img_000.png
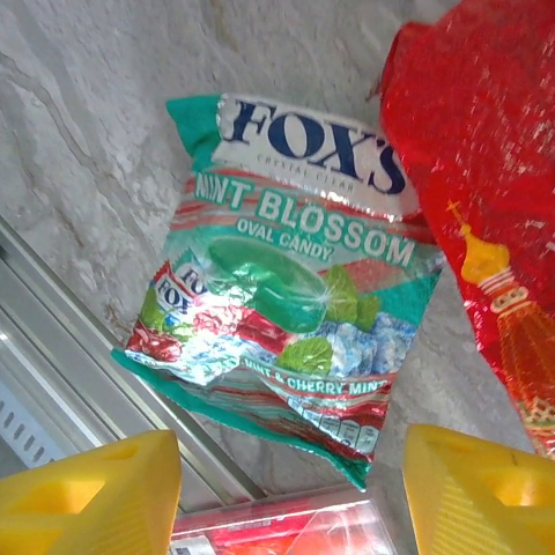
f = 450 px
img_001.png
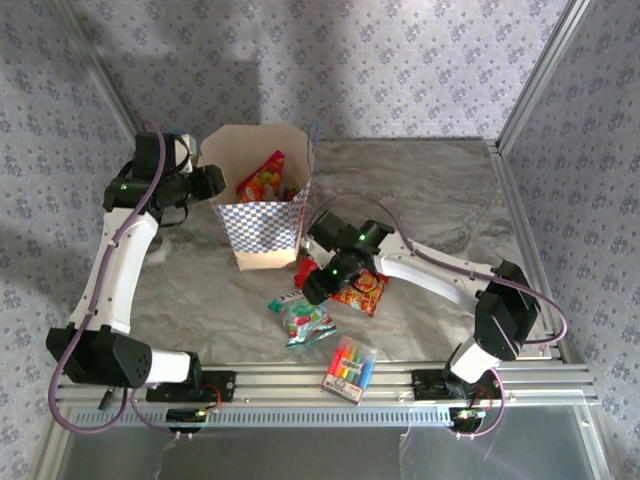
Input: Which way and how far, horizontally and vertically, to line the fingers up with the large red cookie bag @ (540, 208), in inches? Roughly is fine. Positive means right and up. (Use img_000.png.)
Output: [3, 1]
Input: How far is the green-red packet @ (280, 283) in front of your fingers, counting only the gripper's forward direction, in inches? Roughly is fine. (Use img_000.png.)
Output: 3
